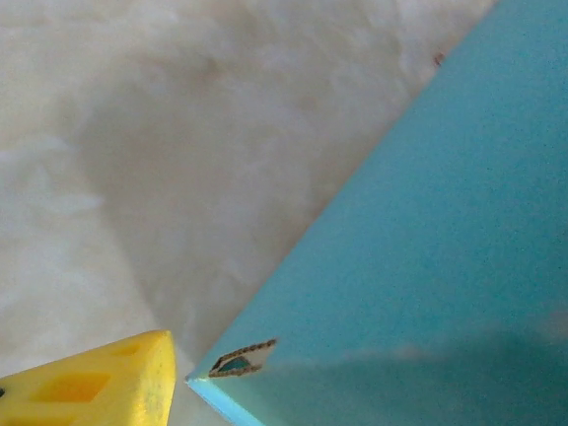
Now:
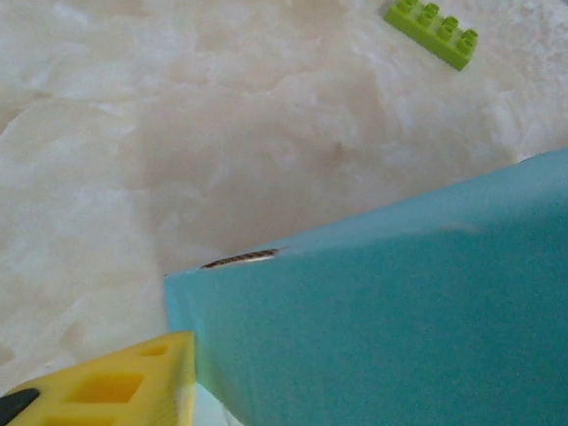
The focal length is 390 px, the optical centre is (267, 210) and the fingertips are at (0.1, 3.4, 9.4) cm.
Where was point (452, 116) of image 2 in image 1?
[326, 7]
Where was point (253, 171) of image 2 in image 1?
[123, 105]
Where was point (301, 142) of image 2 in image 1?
[168, 65]
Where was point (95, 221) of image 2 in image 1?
out of view
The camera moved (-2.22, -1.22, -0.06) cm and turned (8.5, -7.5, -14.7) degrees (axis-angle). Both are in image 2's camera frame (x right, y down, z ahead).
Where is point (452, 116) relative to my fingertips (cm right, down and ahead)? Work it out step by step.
Same point in image 1: (326, 7)
Lens distortion: small
Without the rotation = (326, 7) rotated by (-8.5, 7.5, 14.7) degrees = (416, 96)
Shift in x = 416 - 452 = -36 px
Pixels from centre = 416 - 267 = 149 px
Depth = (focal length · move right - pixels from centre · move ahead) / shift = (390 · (-2.22) - 149 · (-0.06)) / (-36) = (-865.8 - (-8.94)) / (-36) = -856.86 / (-36) = 23.8 cm
Right of the camera = (x - centre x) · depth / focal length = (452 - 267) · 23.8 / 390 = 11.3 cm
Down from the camera = (y - centre y) · depth / focal length = (116 - 210) · 23.8 / 390 = -5.7 cm
Offset = (right, down, depth) - fingertips = (11.3, -5.7, 23.8) - (0.1, 3.4, 9.4) = (11.2, -9.1, 14.4) cm
Between the fingers? no
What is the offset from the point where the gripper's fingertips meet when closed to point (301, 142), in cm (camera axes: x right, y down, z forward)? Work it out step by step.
Same point in image 1: (168, 65)
Lens distortion: small
Without the rotation = (168, 65) rotated by (-8.5, 7.5, 14.7) degrees = (254, 117)
Shift in x = 254 - 301 = -47 px
Pixels from centre = 254 - 267 = -13 px
Depth = (focal length · move right - pixels from centre · move ahead) / shift = (390 · (-2.22) - (-13) · (-0.06)) / (-47) = (-865.8 - 0.78) / (-47) = -866.58 / (-47) = 18.4 cm
Right of the camera = (x - centre x) · depth / focal length = (301 - 267) · 18.4 / 390 = 1.6 cm
Down from the camera = (y - centre y) · depth / focal length = (142 - 210) · 18.4 / 390 = -3.2 cm
Offset = (right, down, depth) - fingertips = (1.6, -3.2, 18.4) - (0.1, 3.4, 9.4) = (1.5, -6.6, 9.0) cm
Between the fingers? no
